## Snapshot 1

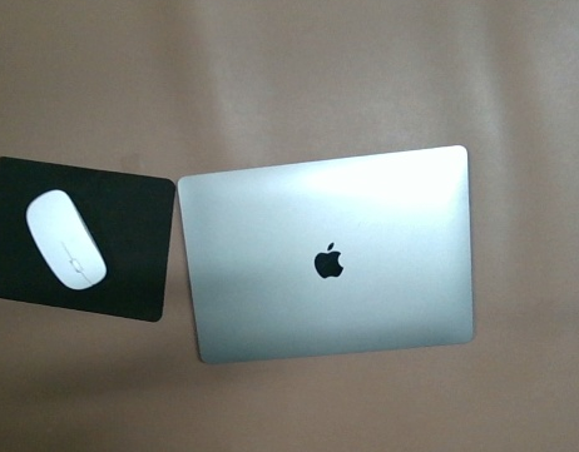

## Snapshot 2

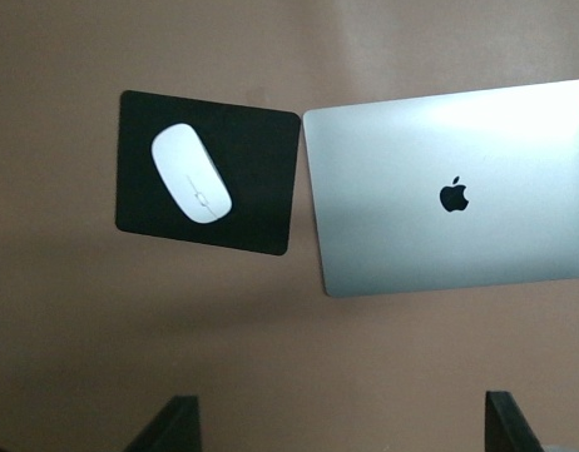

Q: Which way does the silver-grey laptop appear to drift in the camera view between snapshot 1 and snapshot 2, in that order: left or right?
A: right
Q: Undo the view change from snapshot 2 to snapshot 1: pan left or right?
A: left
